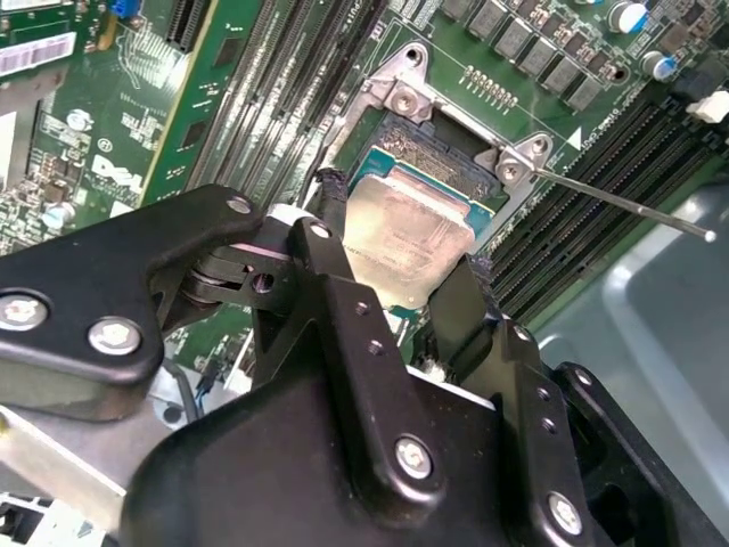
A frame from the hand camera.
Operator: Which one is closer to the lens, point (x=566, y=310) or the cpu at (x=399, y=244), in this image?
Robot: cpu at (x=399, y=244)
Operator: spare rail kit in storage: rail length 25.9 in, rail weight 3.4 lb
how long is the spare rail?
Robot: 25.9 in
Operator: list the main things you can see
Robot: A black robot gripper, green circuit boards, a processor with a metal lid, a socket frame, rows of memory slots and a thin metal lever.
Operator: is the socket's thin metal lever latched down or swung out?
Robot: It's swung out, sticking away from the socket.
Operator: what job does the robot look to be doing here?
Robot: Inserting or removing a CPU
